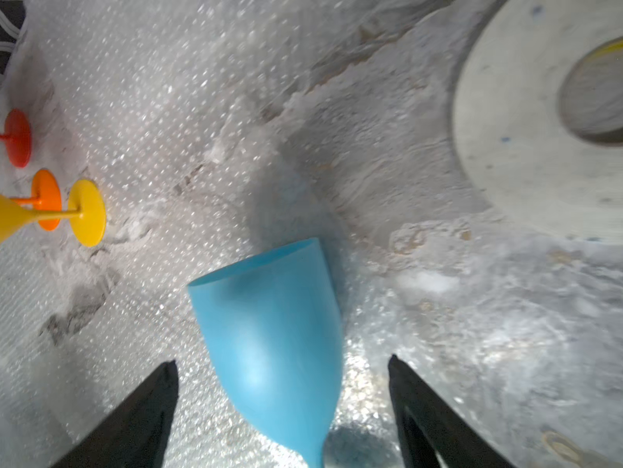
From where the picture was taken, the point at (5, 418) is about 42.5cm away.
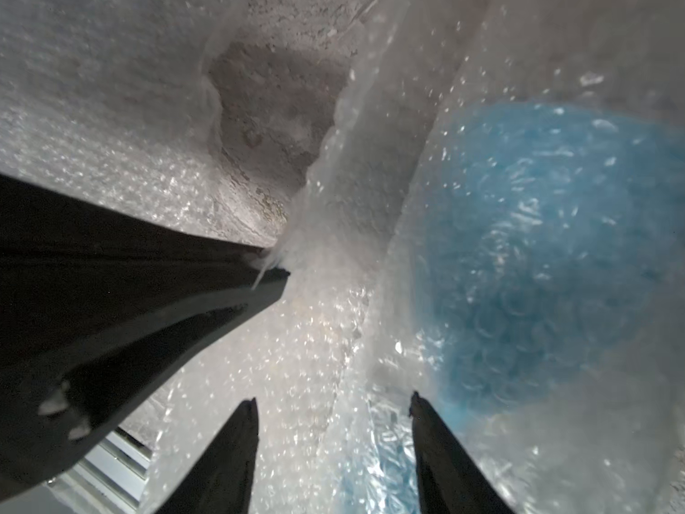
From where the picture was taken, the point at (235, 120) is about 20.4cm away.
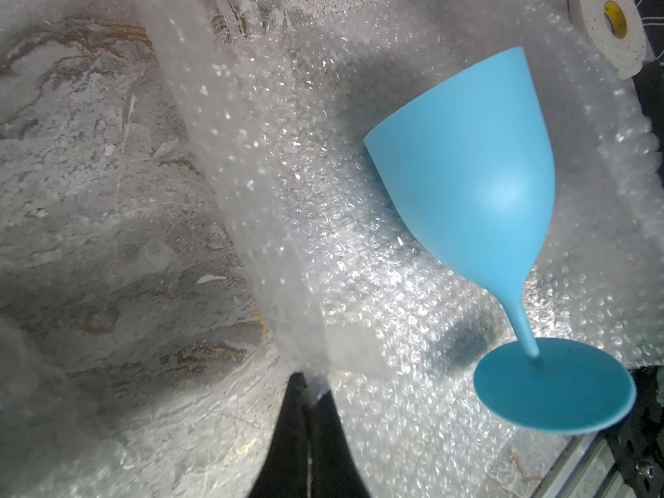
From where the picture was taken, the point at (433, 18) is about 22.7cm away.
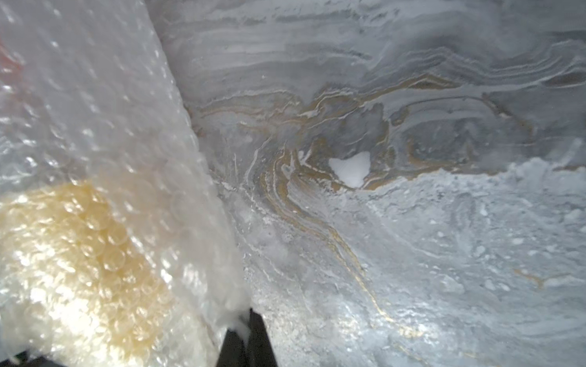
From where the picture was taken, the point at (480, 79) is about 14.0cm away.
